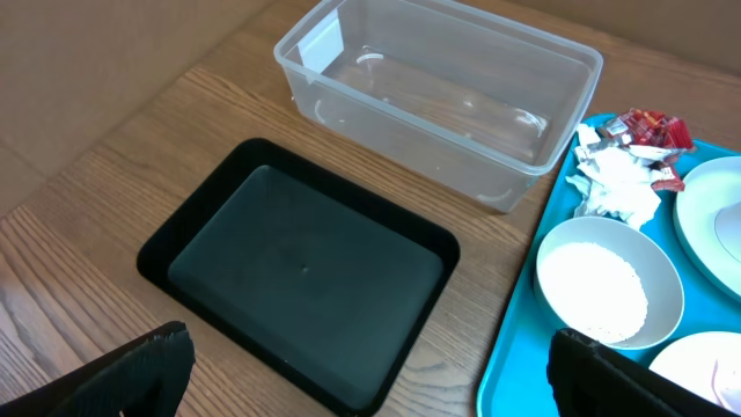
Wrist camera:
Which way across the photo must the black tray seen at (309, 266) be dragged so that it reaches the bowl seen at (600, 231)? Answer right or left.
right

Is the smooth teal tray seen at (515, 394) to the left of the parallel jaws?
no

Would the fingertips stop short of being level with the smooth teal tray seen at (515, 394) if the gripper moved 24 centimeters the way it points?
no

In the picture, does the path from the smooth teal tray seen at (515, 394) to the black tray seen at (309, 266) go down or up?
up

